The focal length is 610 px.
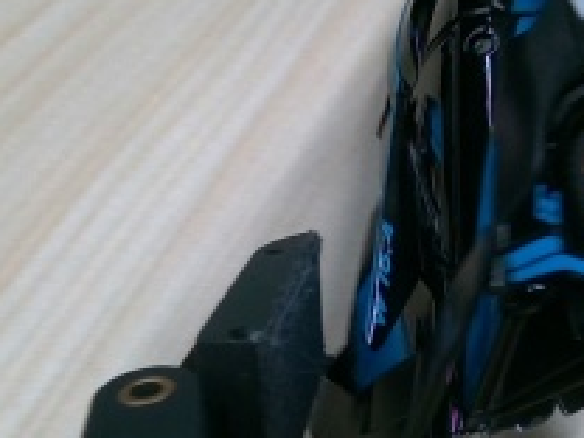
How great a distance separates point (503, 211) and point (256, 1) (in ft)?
0.466

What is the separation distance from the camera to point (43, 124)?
0.175 metres

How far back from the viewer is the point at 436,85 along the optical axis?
0.305ft

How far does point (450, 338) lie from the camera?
0.249ft

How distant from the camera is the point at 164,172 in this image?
162mm

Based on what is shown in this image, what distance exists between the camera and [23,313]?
0.147 meters

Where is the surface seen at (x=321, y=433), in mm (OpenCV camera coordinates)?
(5, 37, 105)

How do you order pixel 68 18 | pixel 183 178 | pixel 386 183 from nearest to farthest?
pixel 386 183
pixel 183 178
pixel 68 18

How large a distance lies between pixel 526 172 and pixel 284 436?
0.044 m

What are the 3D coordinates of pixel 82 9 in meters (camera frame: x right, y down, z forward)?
(-0.060, -0.062, 0.198)

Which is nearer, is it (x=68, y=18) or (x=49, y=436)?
(x=49, y=436)

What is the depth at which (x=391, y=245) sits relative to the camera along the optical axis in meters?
0.102

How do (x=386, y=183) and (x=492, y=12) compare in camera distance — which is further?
(x=386, y=183)

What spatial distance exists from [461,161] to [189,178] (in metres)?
0.091

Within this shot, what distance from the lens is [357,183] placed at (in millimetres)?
151

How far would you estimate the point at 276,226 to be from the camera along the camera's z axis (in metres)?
0.149

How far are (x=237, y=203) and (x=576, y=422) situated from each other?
92 mm

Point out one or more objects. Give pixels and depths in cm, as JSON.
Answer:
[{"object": "toy car", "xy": [492, 183], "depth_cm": 7.3}]
